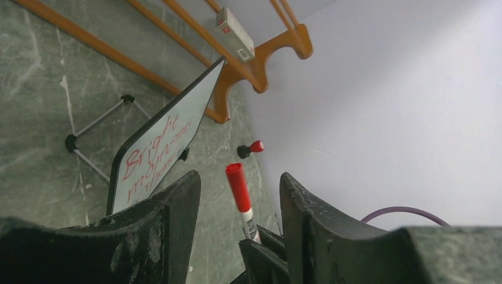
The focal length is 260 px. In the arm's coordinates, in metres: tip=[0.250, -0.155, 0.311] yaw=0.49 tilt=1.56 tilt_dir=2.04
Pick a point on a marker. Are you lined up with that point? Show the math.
Marker: at (234, 171)
Where the gripper would land if lowered vertically: (10, 248)
Offset right in the picture ≈ 0.008 m
Offset up in the picture ≈ 0.009 m
Picture right, in the arm's axes = (cos(yaw), sin(yaw)) = (cos(0.49), sin(0.49)) = (0.882, 0.471)
Picture up, in the arm's axes = (-sin(yaw), cos(yaw)) = (-0.471, 0.882)
Move = offset right × picture right + offset up × picture up = 0.008 × (0.882, 0.471) + 0.009 × (-0.471, 0.882) = (0.003, 0.012) m
Target = tip + move = (0.250, -0.155) + (0.003, 0.012) = (0.253, -0.143) m
Distance to move = √(0.003² + 0.012²) = 0.012 m
Lined up (within 0.02 m)? 0.012 < 0.02, so yes
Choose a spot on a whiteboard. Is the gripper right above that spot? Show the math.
Whiteboard: at (147, 156)
Where the gripper would land if lowered vertically: (10, 248)
Offset right in the picture ≈ 0.036 m
Offset up in the picture ≈ 0.092 m
Picture right, in the arm's axes = (cos(yaw), sin(yaw)) = (cos(0.49), sin(0.49)) = (0.882, 0.471)
Picture up, in the arm's axes = (-sin(yaw), cos(yaw)) = (-0.471, 0.882)
Move = offset right × picture right + offset up × picture up = 0.036 × (0.882, 0.471) + 0.092 × (-0.471, 0.882) = (-0.012, 0.098) m
Target = tip + move = (0.250, -0.155) + (-0.012, 0.098) = (0.238, -0.057) m
Distance to move = √((-0.012)² + 0.098²) = 0.099 m
Lined up (within 0.02 m)? 0.099 ≥ 0.02, so no
